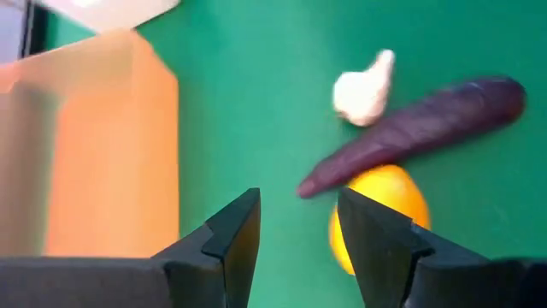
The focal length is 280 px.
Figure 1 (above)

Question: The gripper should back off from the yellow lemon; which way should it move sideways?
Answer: Left

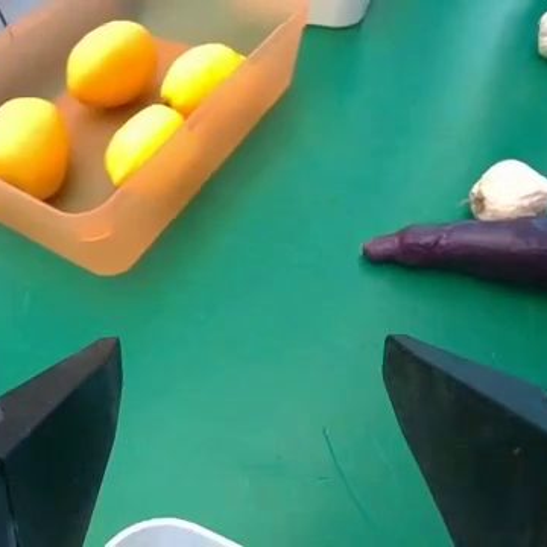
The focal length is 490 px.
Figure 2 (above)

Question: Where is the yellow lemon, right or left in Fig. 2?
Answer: Left

